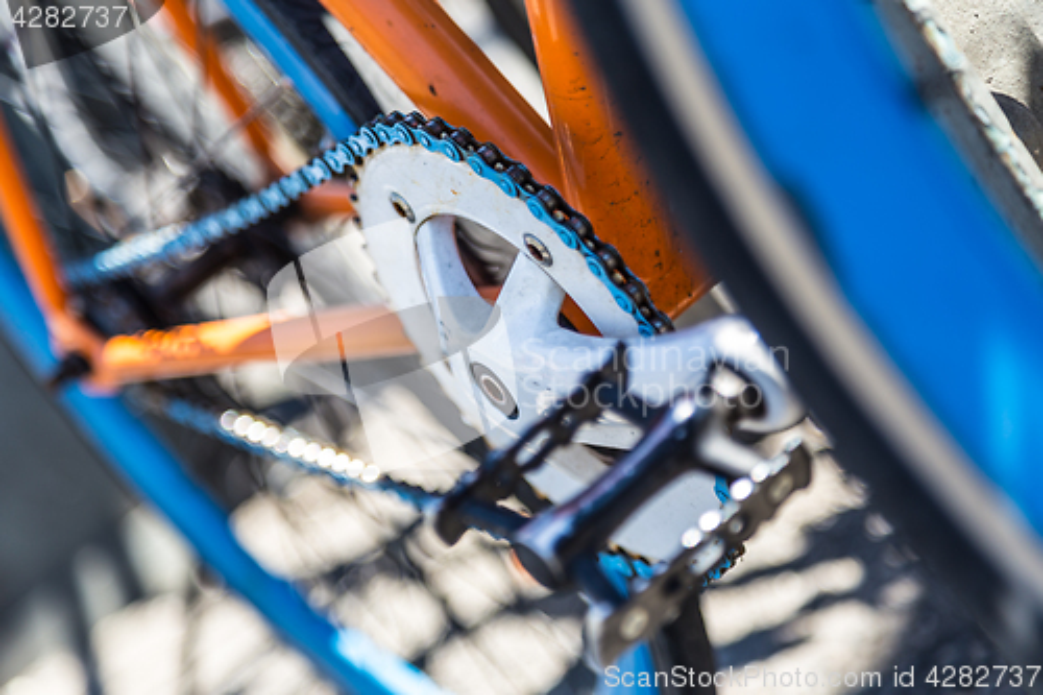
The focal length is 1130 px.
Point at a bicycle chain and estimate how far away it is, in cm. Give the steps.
Position in the image: (286, 195)
Endpoints: (67, 276), (668, 320)
Size in pixels = √((668 - 67)² + (320 - 276)²) = 603 px
Physical size ≈ 36.0 cm
Distance from the camera = focal length × physical size / size in pixels = 1130 × 36.0 / 603 = 67.5 cm
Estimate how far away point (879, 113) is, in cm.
37.8
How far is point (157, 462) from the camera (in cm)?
79.9
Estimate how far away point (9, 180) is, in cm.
74.8
